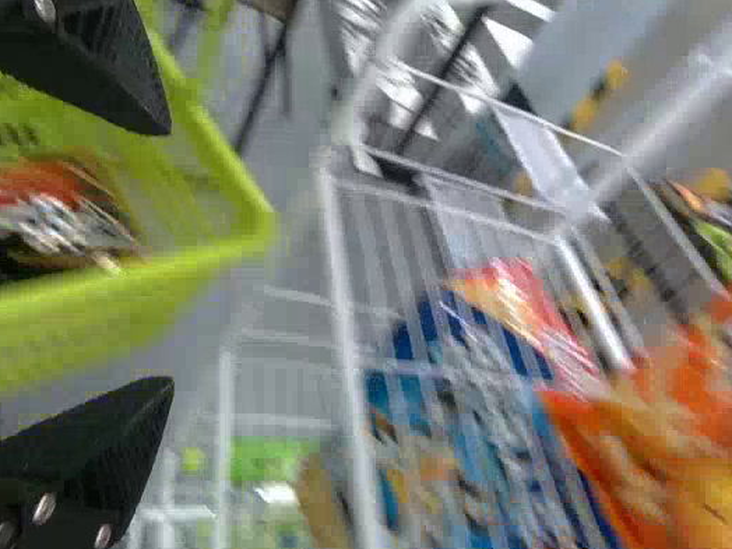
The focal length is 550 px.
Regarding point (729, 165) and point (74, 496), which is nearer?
point (74, 496)

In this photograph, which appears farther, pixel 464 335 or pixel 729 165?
pixel 729 165

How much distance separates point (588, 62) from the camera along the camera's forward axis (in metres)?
2.01

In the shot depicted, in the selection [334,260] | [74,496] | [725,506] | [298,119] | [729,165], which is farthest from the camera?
[298,119]

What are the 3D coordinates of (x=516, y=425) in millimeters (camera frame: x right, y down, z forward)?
(112, 113, 413)

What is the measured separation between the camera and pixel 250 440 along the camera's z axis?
805 mm

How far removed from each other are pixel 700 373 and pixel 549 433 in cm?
12.8

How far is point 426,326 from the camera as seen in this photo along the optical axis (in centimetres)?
47.4

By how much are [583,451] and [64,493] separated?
0.30 meters

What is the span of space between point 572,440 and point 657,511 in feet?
0.20

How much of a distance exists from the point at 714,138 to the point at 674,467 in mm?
1465

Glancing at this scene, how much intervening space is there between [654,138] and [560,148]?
160.0 centimetres

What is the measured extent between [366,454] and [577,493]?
18.4cm

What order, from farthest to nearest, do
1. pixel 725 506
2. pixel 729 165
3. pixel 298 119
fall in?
1. pixel 298 119
2. pixel 729 165
3. pixel 725 506

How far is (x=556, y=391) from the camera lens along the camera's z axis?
380 millimetres

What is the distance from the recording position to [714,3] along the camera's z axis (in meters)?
1.58

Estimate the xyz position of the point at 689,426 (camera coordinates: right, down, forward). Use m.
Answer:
(0.179, 0.085, 0.301)

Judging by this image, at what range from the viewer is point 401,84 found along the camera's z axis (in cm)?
287.1

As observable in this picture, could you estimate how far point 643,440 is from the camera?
0.31 meters

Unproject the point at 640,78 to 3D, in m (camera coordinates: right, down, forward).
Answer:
(0.927, -0.663, 1.799)

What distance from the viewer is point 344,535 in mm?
460

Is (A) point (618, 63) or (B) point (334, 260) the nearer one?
(B) point (334, 260)

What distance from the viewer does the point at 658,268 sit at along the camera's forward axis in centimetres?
106.9
